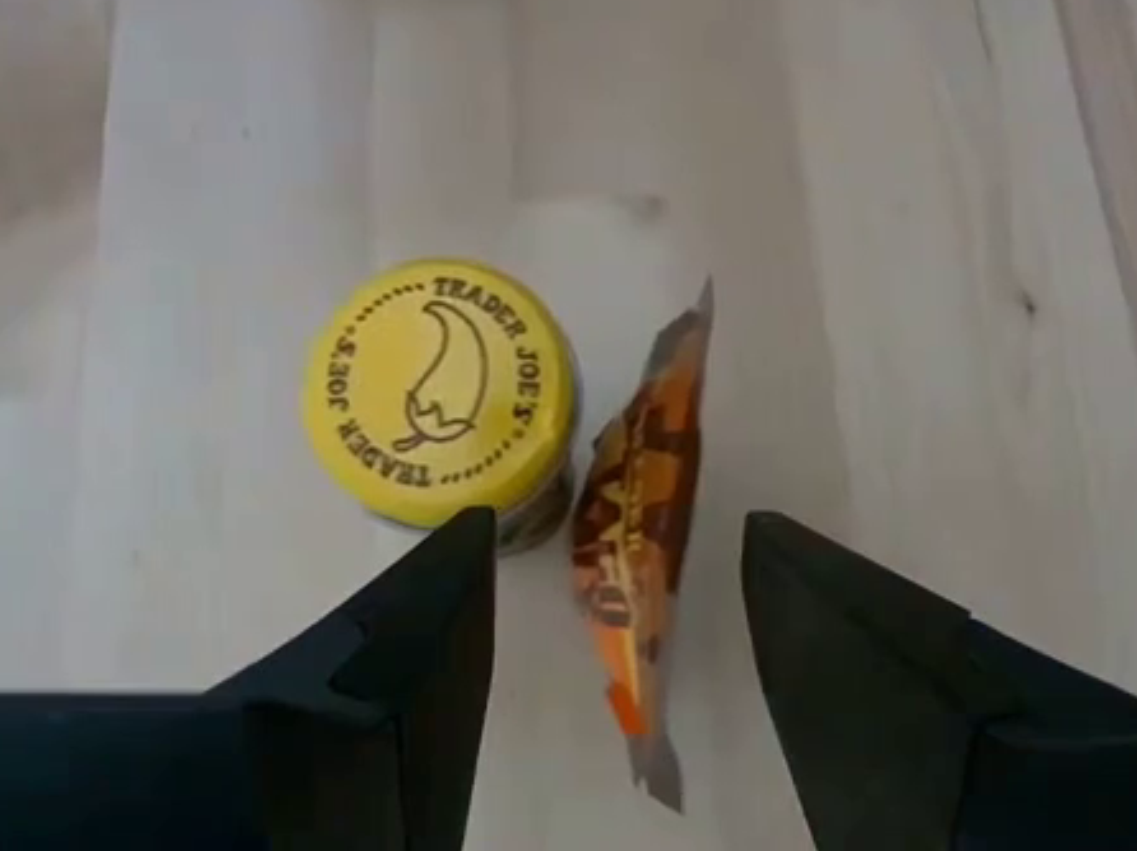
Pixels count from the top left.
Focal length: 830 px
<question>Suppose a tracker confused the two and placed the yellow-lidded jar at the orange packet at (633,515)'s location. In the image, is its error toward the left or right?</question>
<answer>Right</answer>
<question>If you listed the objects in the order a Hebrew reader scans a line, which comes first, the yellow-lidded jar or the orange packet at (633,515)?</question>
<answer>The orange packet</answer>
